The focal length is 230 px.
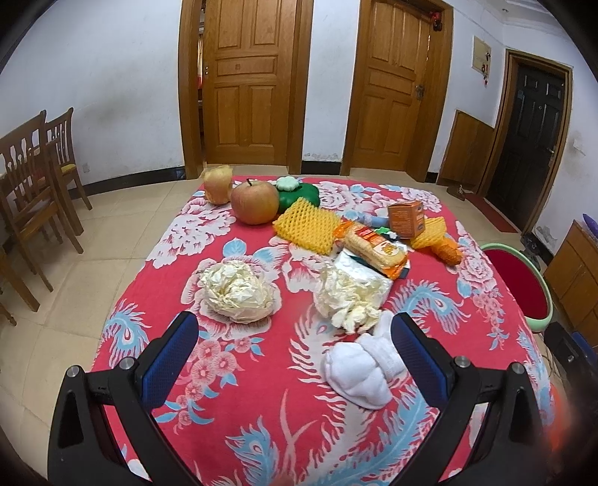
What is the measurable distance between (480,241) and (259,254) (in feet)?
5.904

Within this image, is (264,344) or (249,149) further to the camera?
(249,149)

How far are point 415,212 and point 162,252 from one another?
1.191ft

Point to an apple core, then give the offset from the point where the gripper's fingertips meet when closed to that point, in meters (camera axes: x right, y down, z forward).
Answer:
(218, 184), offset (-0.127, -0.137, 0.218)

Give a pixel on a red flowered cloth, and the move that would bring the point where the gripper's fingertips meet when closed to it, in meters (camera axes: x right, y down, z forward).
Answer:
(262, 411), offset (-0.027, 0.094, 0.015)

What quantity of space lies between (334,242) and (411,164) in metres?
2.357

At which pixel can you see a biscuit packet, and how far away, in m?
[374, 249], 0.246 m

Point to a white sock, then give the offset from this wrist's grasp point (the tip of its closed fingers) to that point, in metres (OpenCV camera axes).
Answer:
(359, 374), offset (0.048, 0.061, 0.020)

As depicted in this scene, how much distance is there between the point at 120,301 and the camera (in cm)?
20.9

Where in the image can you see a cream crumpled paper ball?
(239, 292)

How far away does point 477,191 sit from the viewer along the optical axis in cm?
214.2

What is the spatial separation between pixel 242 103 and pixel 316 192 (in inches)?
70.45

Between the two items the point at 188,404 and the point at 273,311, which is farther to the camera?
the point at 273,311

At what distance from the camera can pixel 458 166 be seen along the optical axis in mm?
1987

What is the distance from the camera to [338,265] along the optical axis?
24.7cm

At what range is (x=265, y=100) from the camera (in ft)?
5.425

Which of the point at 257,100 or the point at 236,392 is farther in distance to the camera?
the point at 257,100

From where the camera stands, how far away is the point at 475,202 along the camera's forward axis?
192.7 centimetres

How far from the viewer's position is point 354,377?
0.495 ft

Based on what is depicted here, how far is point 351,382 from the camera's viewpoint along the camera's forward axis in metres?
0.151

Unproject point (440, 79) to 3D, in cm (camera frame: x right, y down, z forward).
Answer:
(134.8, -156.7, 139.2)

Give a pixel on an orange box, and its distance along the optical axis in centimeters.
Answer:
[406, 219], 30.7 centimeters

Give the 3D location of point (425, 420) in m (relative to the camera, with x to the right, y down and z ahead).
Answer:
(0.112, 0.151, 0.134)
